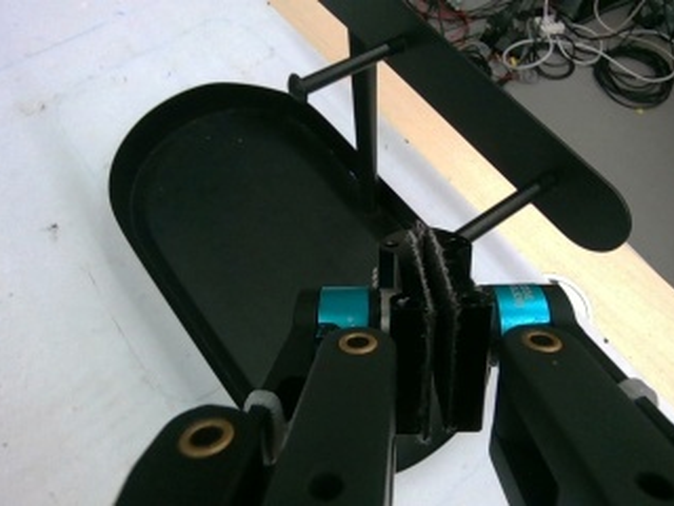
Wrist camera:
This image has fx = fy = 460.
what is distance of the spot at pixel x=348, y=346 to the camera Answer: about 72 millimetres
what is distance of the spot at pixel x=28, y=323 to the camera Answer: about 304 millimetres
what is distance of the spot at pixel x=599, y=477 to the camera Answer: about 44 millimetres
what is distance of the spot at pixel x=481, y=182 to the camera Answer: about 345 millimetres
